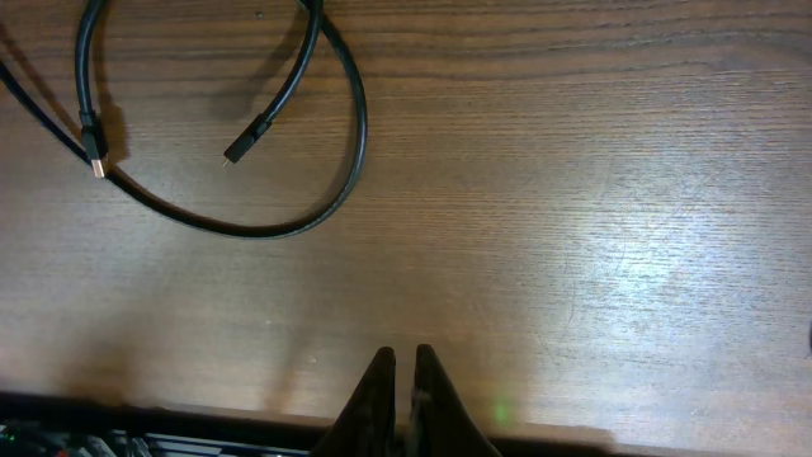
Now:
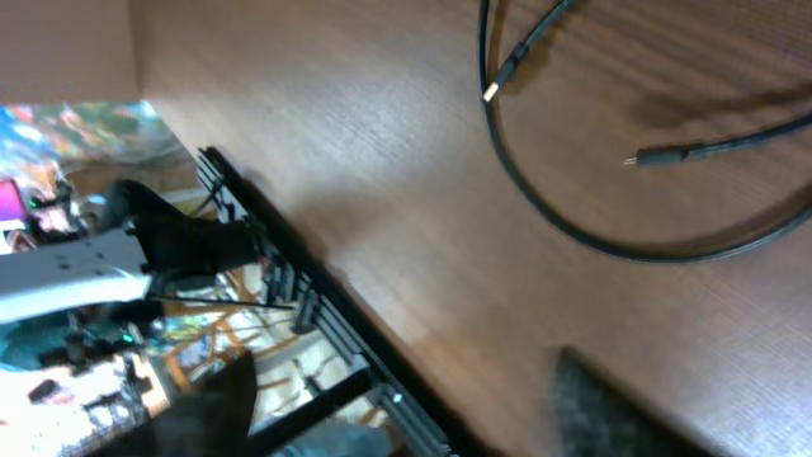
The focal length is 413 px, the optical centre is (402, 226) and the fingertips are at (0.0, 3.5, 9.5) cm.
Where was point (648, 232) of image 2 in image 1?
[306, 196]
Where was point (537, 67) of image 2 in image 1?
[119, 123]
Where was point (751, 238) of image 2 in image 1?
[356, 155]
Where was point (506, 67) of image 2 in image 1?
[88, 140]
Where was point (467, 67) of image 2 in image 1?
[68, 155]
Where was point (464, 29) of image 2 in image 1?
[28, 123]
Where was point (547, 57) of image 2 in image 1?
[119, 110]
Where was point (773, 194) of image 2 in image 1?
[341, 116]
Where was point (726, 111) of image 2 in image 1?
[267, 79]
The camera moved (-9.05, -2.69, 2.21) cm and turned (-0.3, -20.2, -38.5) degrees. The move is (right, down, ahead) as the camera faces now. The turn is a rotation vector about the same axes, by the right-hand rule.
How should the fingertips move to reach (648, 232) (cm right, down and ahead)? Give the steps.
Match in image 1: (306, 196)
Lens distortion: small
With the camera's turn undone = (306, 196) rotated by (0.3, 20.2, 38.5) degrees = (483, 189)
Parallax in x = 483 - 648 = -165 px
Pixels from centre = 483 - 402 = 81 px
Depth = (focal length * move right - pixels from centre * move ahead) / parallax = (413 * (-9.05) - 81 * 2.21) / (-165) = (-3737.65 - 179.01) / (-165) = -3916.66 / (-165) = 23.7 cm
Right of the camera = (x - centre x) * depth / focal length = (648 - 402) * 23.7 / 413 = 14.1 cm
Down from the camera = (y - centre y) * depth / focal length = (232 - 226) * 23.7 / 413 = 0.3 cm
From the fingertips = (right, down, depth) - fingertips = (14.1, 0.3, 23.7) - (0.0, 3.5, 9.5) = (14.1, -3.2, 14.2) cm
Would closing now pinch that exact spot? no
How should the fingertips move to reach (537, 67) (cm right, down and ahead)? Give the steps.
Match in image 1: (119, 123)
Lens distortion: small
With the camera's turn undone = (119, 123) rotated by (0.3, 20.2, 38.5) degrees = (393, 41)
Parallax in x = 393 - 537 = -144 px
Pixels from centre = 393 - 402 = -9 px
Depth = (focal length * move right - pixels from centre * move ahead) / parallax = (413 * (-9.05) - (-9) * 2.21) / (-144) = (-3737.65 - (-19.89)) / (-144) = -3717.76 / (-144) = 25.8 cm
Right of the camera = (x - centre x) * depth / focal length = (537 - 402) * 25.8 / 413 = 8.4 cm
Down from the camera = (y - centre y) * depth / focal length = (67 - 226) * 25.8 / 413 = -9.9 cm
From the fingertips = (right, down, depth) - fingertips = (8.4, -9.9, 25.8) - (0.0, 3.5, 9.5) = (8.4, -13.4, 16.3) cm
Would closing now pinch that exact spot? no
